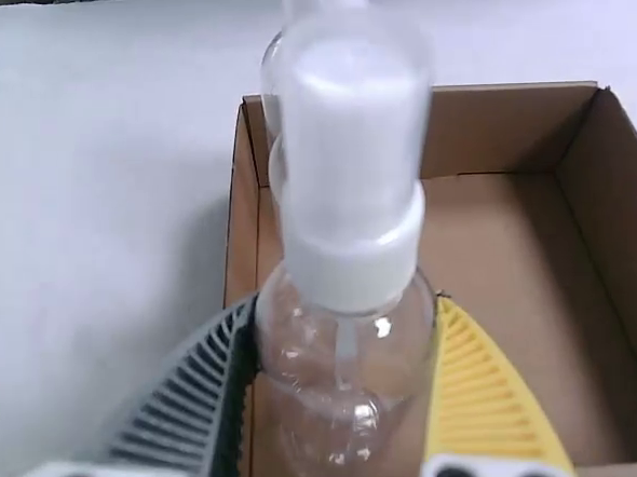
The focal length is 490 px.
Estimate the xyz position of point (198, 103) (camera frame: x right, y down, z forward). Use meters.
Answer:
(-0.078, -0.088, 0.317)

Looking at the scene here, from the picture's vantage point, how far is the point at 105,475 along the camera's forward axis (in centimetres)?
7.6

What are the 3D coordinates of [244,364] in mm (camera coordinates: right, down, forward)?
(-17, 28, 110)

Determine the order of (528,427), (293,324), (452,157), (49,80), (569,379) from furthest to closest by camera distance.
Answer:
(49,80), (452,157), (569,379), (293,324), (528,427)

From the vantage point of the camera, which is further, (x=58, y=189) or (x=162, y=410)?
(x=58, y=189)

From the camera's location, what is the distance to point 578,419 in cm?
18.1

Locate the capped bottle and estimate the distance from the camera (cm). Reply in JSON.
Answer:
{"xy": [343, 346], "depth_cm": 10.7}

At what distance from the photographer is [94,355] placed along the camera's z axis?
205mm

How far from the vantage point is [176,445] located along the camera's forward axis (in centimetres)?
8.5

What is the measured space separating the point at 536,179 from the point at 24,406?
25.8 centimetres

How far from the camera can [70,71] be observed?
346 mm

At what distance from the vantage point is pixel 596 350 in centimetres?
19.8

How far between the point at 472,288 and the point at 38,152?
258mm

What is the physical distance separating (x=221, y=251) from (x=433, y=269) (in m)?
0.101

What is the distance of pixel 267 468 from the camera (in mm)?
164

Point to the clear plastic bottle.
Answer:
(338, 393)

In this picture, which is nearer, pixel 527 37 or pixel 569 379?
pixel 569 379

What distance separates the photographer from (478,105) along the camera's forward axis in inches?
9.00

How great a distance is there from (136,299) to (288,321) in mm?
135
